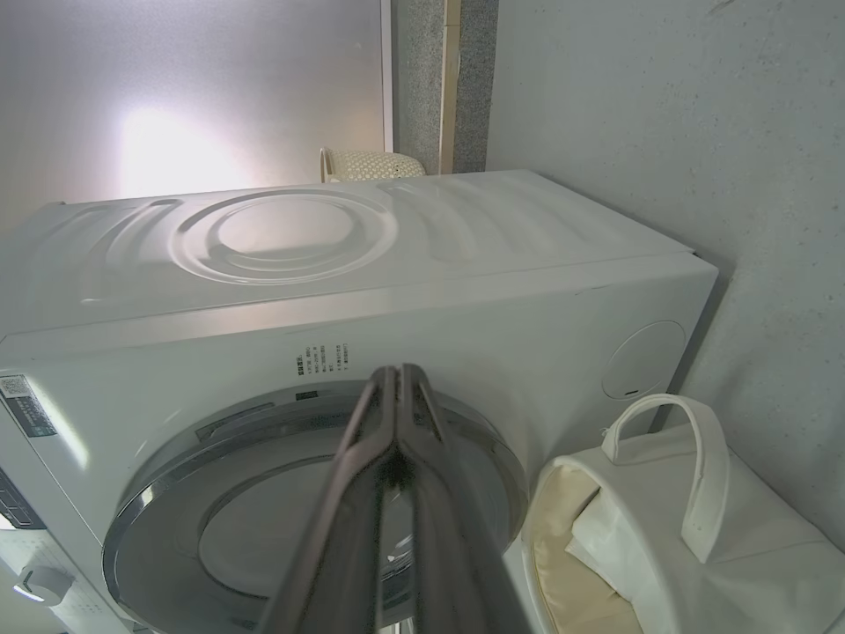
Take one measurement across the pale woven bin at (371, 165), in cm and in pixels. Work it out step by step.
Actual size ≈ 24.4 cm
Opposite edges: (320, 165), (421, 165)
Size in the image = 421 − 320 = 101 px
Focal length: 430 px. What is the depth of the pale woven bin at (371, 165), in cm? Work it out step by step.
Distance = focal length × actual size ÷ size in the image = 430 × 24.4 ÷ 101 = 103.9 cm
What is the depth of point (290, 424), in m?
0.394
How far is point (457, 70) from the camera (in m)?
0.923
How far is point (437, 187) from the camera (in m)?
0.689
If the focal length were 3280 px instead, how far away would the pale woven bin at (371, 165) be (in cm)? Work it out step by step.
Distance = focal length × actual size ÷ size in the image = 3280 × 24.4 ÷ 101 = 792.4 cm
